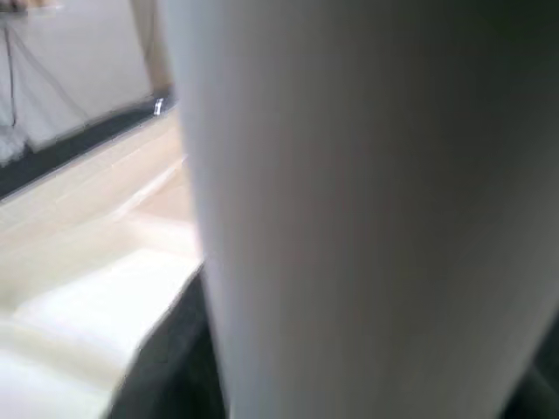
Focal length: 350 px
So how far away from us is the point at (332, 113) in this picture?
4.2 cm
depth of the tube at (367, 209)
4.5 cm
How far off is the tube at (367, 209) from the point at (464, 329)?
2.4 cm
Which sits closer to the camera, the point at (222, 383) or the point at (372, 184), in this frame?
the point at (372, 184)
